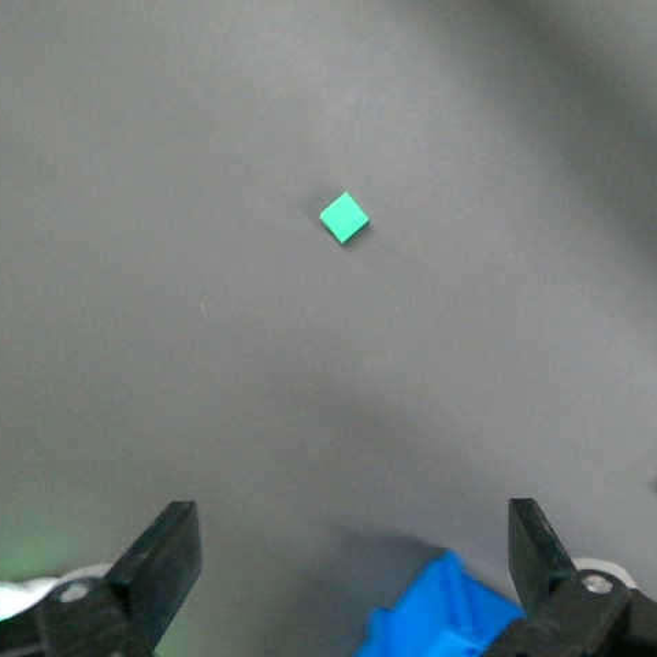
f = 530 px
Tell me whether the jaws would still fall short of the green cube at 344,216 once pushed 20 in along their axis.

no

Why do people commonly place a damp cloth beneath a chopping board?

A damp cloth helps to prevent the board from slipping while food is being cut.

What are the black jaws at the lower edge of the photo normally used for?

They are normally used for gripping and holding objects.

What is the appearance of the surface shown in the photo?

It is a plain, smooth-looking grey surface with soft shadows across it.

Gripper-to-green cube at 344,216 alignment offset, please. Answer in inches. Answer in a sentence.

Move the gripper 1.4 in left and 5.8 in up.

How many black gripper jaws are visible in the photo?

Two jaws.

